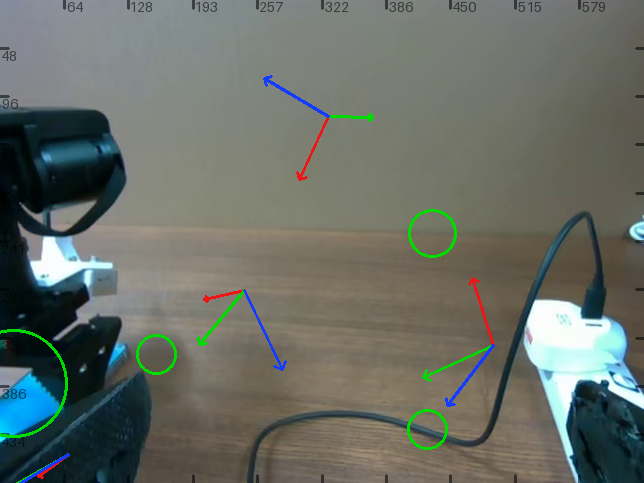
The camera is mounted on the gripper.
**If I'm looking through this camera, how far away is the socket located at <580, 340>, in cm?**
Roughly 30.6 cm.

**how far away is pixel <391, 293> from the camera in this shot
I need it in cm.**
Close to 48.3 cm.

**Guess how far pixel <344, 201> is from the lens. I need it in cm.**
63.3 cm.

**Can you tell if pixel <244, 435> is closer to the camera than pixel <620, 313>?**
Yes

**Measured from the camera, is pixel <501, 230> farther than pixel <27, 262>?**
Yes

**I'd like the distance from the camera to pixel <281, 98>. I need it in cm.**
58.6 cm.

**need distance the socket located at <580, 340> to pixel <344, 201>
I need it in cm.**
The distance is about 38.6 cm.

